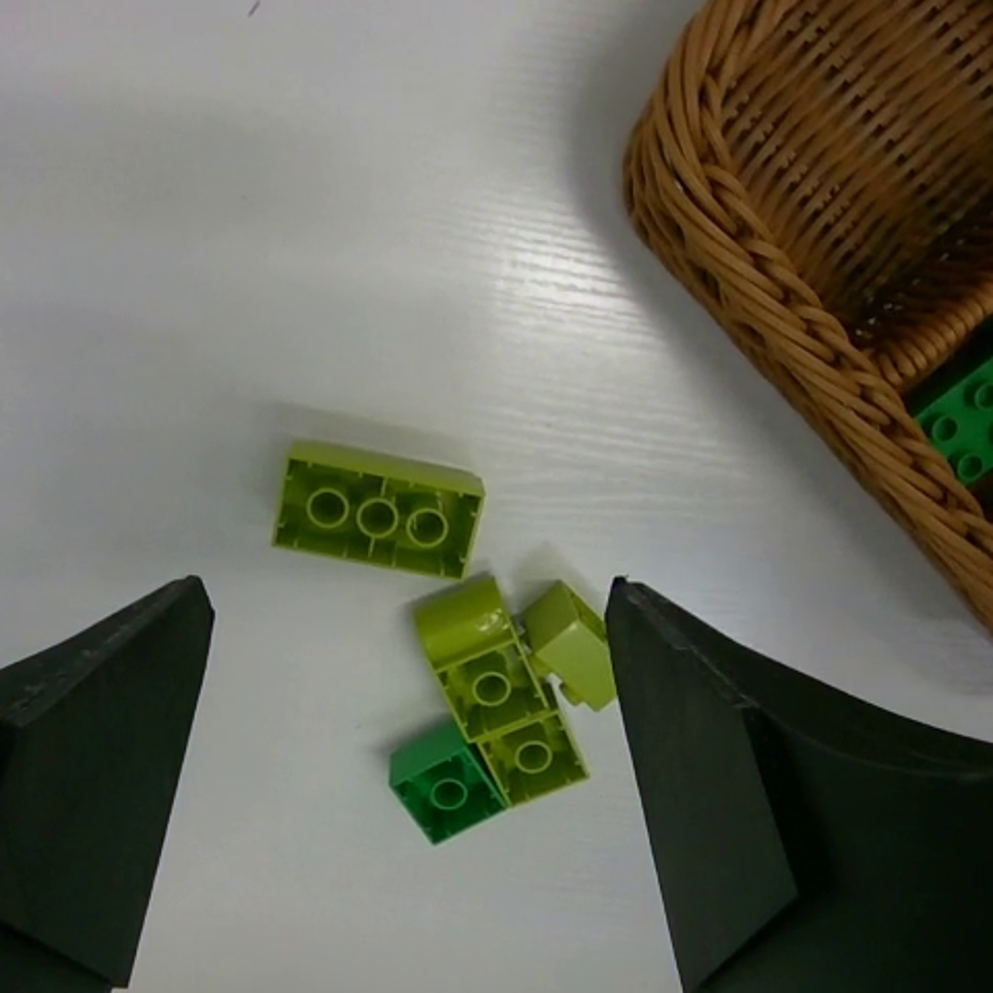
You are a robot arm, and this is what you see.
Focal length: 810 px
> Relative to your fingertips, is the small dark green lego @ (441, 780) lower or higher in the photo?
lower
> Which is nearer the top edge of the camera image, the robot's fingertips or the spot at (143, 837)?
the robot's fingertips
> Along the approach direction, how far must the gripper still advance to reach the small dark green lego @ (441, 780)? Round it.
1 in
